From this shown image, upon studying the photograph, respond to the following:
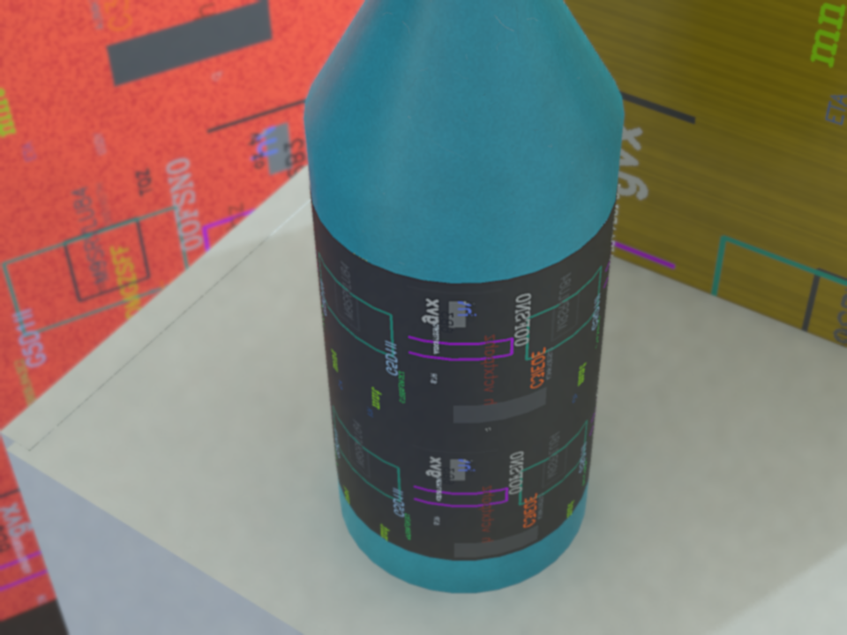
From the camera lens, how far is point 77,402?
444 millimetres

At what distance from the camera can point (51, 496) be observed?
1.422 ft

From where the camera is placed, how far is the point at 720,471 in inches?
16.61

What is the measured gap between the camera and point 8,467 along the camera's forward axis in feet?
3.708

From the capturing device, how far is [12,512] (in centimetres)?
116.5

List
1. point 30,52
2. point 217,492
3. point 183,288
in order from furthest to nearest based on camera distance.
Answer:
point 30,52, point 183,288, point 217,492

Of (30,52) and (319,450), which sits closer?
(319,450)

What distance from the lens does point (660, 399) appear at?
44.1 centimetres

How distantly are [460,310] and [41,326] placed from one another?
78.6 centimetres

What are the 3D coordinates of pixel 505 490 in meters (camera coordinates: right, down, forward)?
(0.020, 0.042, 0.366)

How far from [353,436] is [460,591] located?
0.185 ft

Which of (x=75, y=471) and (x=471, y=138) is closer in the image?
(x=471, y=138)

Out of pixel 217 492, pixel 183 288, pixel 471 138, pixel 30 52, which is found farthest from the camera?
pixel 30 52

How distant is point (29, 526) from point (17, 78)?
414 mm

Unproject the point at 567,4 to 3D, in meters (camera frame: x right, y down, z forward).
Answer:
(0.041, -0.089, 0.427)

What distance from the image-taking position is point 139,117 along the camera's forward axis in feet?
3.203

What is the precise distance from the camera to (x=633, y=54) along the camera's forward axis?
426 millimetres

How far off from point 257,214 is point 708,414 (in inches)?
6.47

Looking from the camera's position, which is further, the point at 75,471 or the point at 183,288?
the point at 183,288

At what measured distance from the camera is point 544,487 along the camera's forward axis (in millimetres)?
372

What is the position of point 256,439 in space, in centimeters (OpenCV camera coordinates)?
(-4.8, 3.5, 43.3)

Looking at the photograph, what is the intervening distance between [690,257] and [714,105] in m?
0.059

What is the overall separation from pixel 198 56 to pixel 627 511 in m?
0.629
